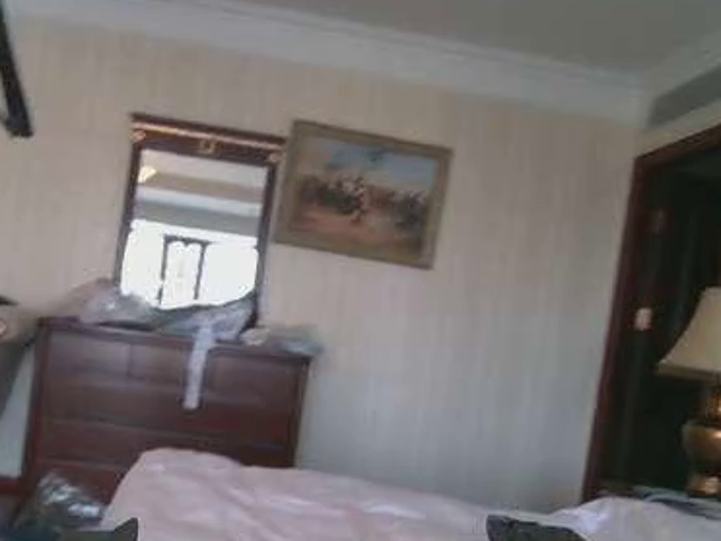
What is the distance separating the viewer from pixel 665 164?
389.8 cm

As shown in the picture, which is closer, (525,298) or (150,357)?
(150,357)

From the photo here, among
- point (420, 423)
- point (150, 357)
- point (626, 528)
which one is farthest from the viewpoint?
point (420, 423)

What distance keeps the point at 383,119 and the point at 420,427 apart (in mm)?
1555

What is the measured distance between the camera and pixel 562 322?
160.55 inches

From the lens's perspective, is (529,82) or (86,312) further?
(529,82)

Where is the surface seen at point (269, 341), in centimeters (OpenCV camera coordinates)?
(-40.3, 31.4, 334.0)

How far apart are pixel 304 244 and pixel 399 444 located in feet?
3.666

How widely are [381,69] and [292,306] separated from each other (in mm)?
1264

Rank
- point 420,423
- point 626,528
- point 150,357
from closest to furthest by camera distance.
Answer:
1. point 626,528
2. point 150,357
3. point 420,423

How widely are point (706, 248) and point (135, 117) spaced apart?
9.149 feet

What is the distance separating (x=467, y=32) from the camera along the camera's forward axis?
3.890 meters

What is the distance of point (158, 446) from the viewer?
3.143m

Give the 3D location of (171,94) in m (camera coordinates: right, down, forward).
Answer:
(-0.923, -0.853, 3.764)

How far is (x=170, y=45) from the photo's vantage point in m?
3.778

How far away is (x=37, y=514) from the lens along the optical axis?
2.889 meters

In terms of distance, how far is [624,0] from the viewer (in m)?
3.422

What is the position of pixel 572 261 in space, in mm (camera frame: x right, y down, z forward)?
(1078, -33, 4111)

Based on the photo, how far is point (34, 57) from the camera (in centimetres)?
364.3

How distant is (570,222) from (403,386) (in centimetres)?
120.8

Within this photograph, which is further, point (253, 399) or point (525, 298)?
point (525, 298)

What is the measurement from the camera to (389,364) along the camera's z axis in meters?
3.884

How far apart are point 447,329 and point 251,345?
110.7 cm
